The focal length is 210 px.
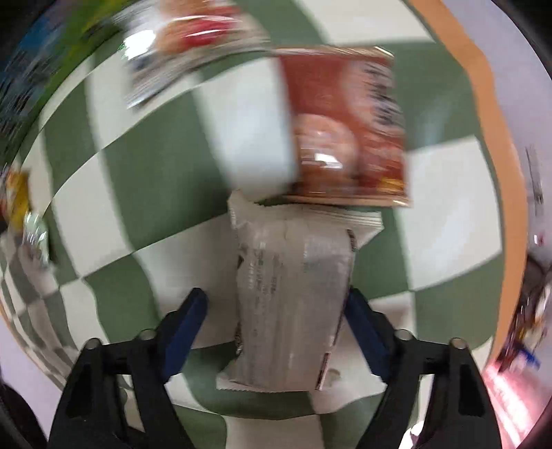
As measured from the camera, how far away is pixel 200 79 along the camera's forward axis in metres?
0.090

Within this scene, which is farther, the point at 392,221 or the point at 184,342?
the point at 392,221

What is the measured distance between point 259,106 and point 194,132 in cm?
3.6

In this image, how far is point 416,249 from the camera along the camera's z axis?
98 millimetres

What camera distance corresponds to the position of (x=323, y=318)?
8.5cm

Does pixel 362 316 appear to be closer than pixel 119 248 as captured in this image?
Yes

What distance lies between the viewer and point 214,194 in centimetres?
10.5

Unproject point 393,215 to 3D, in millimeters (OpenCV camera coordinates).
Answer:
(60, -9, 97)

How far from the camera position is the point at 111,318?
12.0cm

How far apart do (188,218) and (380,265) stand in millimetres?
104

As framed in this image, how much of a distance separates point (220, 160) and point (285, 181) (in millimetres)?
35

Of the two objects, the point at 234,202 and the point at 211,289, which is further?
the point at 211,289

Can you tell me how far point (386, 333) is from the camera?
6.7cm

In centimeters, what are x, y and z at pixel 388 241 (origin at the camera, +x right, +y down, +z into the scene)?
(5.8, 0.4, 10.0)

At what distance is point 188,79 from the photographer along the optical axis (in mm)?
90

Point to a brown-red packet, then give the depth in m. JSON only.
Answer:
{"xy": [348, 124], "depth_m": 0.089}

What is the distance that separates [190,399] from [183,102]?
0.713 ft

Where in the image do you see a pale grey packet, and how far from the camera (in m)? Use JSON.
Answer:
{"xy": [293, 294], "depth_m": 0.084}

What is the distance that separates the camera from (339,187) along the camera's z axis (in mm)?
96
